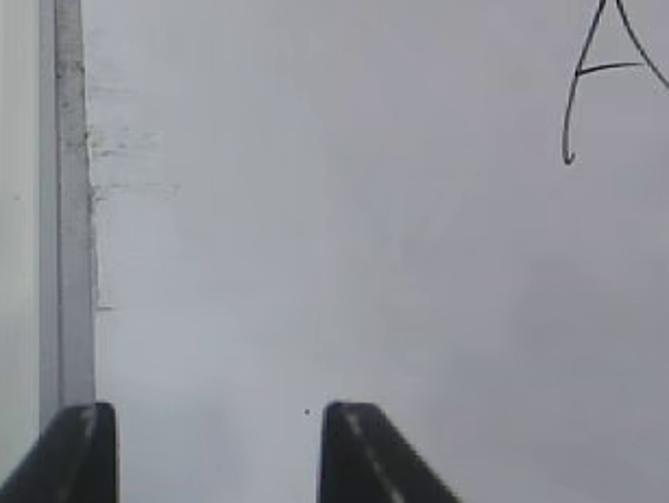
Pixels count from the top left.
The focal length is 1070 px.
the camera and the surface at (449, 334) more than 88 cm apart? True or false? false
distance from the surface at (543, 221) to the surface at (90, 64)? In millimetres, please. 184 mm
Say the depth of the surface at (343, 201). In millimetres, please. 398 mm
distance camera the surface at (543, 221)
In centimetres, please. 40.9 cm
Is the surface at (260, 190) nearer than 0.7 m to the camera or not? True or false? true
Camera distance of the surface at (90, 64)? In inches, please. 16.4 in
